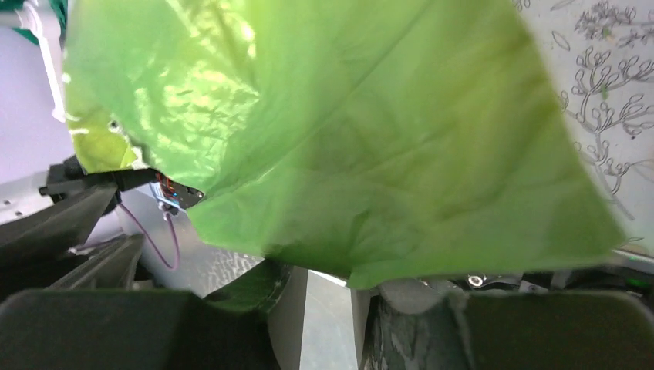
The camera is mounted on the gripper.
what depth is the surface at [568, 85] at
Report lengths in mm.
Approximately 189 mm.
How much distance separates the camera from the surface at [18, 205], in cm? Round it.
Approximately 41 cm.
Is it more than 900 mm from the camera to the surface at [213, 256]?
No.
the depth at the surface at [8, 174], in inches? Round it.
Approximately 25 in.
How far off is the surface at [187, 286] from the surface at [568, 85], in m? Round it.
Approximately 0.73 m.
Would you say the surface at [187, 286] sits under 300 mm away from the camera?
No.
